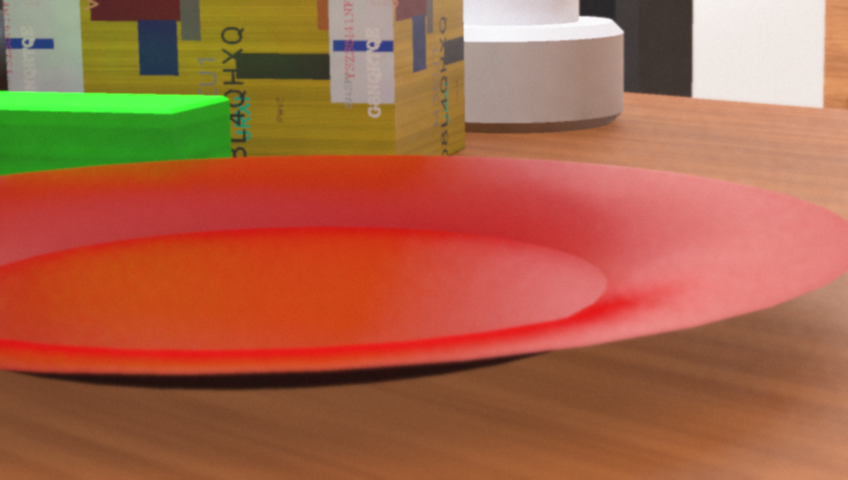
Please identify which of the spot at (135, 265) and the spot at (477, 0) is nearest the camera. the spot at (135, 265)
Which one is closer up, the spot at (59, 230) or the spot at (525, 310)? the spot at (525, 310)
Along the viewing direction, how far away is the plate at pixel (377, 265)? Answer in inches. 15.0 inches
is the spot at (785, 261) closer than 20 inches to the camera yes
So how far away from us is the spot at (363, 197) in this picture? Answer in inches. 17.3 inches
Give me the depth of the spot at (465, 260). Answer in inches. 15.2 inches
